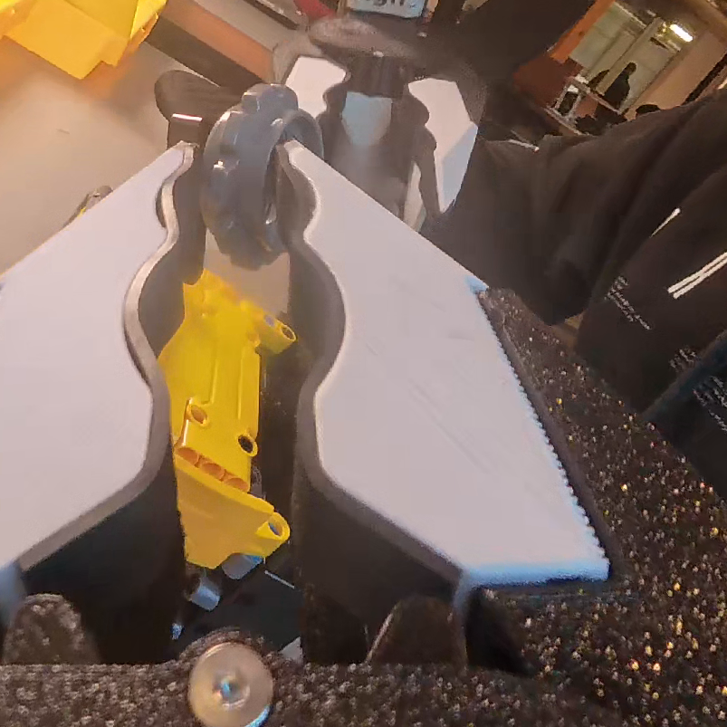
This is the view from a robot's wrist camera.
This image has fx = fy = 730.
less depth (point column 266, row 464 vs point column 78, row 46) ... point column 266, row 464
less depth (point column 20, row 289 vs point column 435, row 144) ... point column 20, row 289
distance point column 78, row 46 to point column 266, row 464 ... 37.6cm
